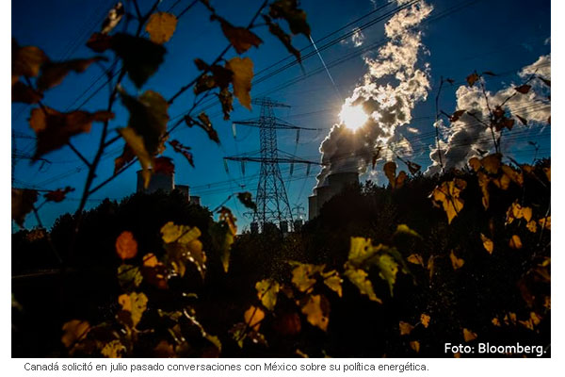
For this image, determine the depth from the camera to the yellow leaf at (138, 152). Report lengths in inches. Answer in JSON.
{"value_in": 11.9}
